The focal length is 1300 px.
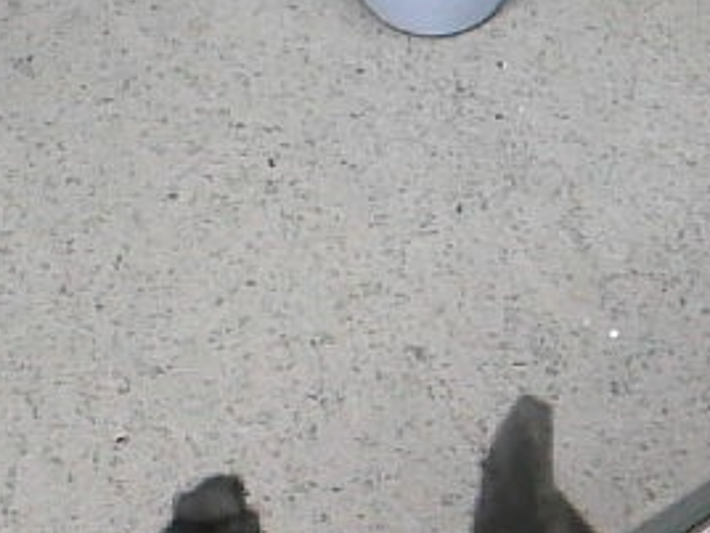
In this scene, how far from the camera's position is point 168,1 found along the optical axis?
1.480ft

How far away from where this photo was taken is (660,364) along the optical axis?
38.3 cm

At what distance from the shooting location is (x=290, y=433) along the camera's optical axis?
37.2cm

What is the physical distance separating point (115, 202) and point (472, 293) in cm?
11.6

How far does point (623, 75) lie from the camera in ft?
1.434

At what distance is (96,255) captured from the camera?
40.0 centimetres

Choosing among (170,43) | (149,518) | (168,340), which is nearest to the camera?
(149,518)

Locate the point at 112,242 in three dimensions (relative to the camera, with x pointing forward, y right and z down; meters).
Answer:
(0.403, -0.075, -0.007)

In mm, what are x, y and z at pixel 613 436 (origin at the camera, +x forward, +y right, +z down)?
(372, 74, 49)

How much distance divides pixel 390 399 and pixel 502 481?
0.254 m

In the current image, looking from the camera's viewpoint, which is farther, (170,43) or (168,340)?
(170,43)

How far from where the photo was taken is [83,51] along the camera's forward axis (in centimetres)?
44.0

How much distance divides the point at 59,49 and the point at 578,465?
0.724ft

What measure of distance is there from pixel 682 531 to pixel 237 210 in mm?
165

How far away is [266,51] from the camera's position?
17.36 inches

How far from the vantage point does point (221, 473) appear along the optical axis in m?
0.365

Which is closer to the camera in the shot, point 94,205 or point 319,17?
point 94,205

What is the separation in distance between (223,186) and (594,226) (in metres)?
0.118

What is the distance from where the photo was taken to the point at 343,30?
446 millimetres

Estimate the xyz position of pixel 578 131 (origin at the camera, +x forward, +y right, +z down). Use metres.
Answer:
(0.425, 0.074, -0.044)

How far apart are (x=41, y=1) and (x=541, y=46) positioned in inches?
6.78

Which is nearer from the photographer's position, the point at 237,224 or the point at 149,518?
the point at 149,518

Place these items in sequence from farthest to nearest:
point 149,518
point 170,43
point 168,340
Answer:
point 170,43 > point 168,340 > point 149,518
